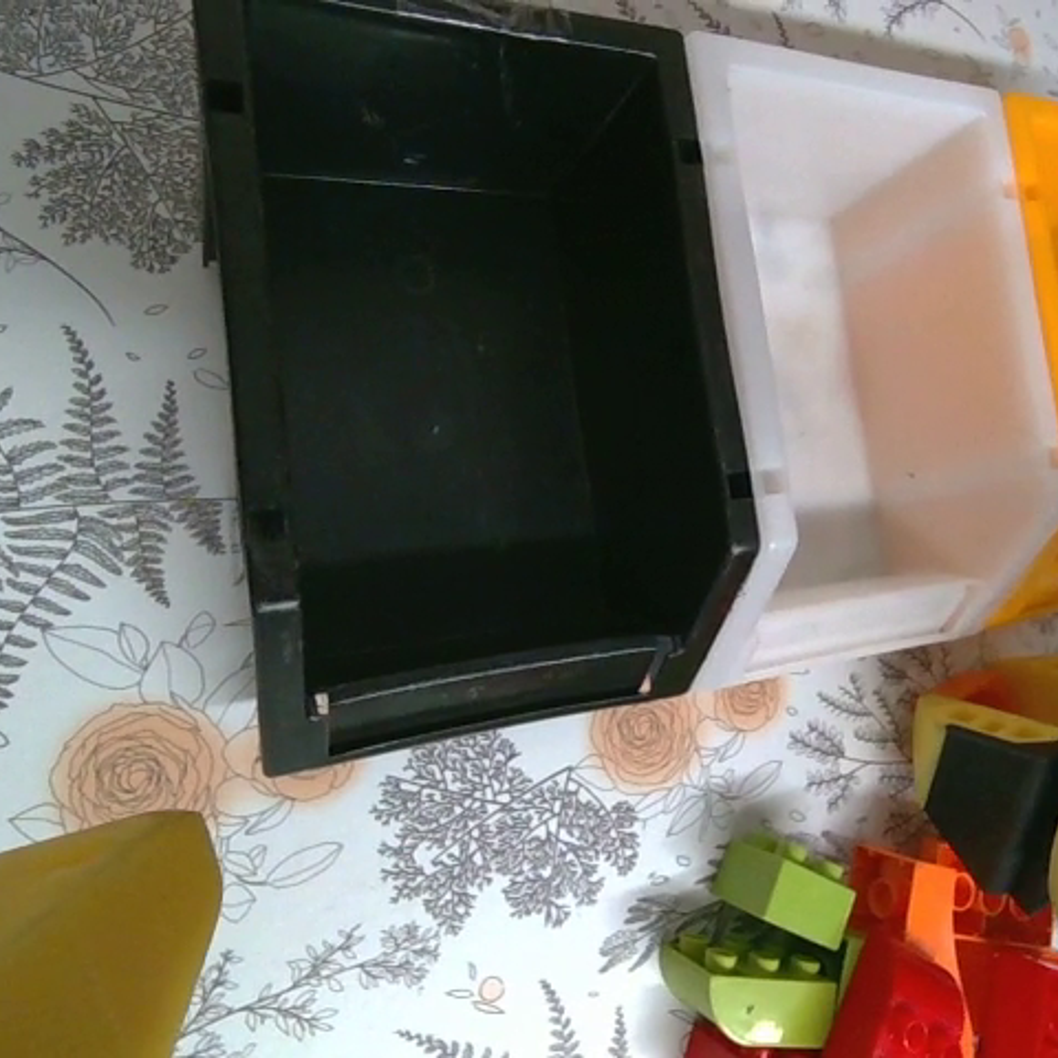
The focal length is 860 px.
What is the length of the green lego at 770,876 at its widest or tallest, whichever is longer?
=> 4.3 centimetres
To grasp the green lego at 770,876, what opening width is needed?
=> 2.5 centimetres
